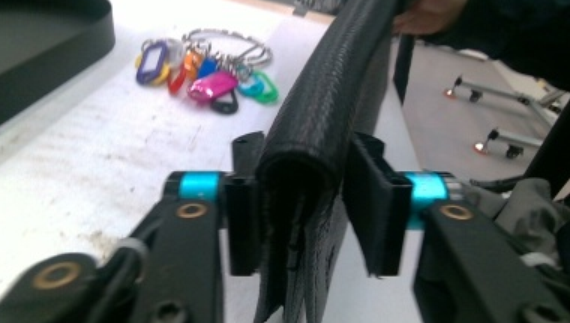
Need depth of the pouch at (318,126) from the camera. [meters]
0.082 m.
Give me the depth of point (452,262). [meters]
0.062 m.
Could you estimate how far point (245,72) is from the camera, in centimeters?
28.4 cm.
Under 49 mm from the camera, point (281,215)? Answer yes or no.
No.
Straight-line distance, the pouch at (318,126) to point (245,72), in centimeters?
21.8 cm.
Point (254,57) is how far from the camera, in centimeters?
33.0 cm.
